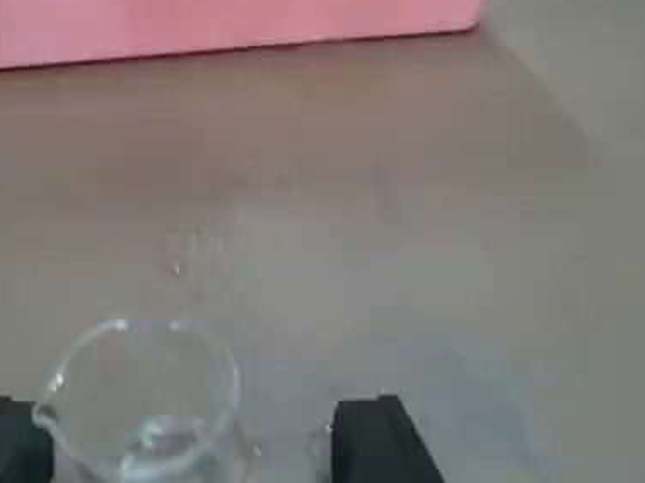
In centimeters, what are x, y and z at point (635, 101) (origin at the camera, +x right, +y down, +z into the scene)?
(13.6, -6.2, 30.3)

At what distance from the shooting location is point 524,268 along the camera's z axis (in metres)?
0.23

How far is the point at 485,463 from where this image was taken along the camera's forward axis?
0.582ft

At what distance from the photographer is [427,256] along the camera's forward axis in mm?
229

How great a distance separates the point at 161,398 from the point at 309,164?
0.12m

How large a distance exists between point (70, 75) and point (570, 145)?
0.746 feet

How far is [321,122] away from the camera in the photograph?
0.931ft

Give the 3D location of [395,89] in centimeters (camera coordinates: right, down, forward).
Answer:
(3.3, -7.0, 30.5)

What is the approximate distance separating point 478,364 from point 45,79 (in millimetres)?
236

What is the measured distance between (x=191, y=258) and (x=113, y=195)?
0.154ft

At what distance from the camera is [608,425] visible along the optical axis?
7.38 inches

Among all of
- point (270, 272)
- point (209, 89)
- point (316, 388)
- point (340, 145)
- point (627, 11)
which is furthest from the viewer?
point (627, 11)

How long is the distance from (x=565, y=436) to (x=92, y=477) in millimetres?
124

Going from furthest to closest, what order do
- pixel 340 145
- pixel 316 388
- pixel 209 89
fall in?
pixel 209 89 → pixel 340 145 → pixel 316 388

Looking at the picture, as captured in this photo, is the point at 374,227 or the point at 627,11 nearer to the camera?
the point at 374,227

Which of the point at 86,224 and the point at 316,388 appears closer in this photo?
the point at 316,388

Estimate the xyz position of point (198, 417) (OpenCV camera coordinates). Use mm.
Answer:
(-34, 48, 180)

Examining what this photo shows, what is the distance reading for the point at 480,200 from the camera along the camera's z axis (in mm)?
251

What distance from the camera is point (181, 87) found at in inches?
11.86

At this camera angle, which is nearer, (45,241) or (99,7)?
(45,241)

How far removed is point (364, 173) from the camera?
26.0 centimetres

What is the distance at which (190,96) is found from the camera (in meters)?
0.29

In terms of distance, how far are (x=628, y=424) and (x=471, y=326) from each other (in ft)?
0.15
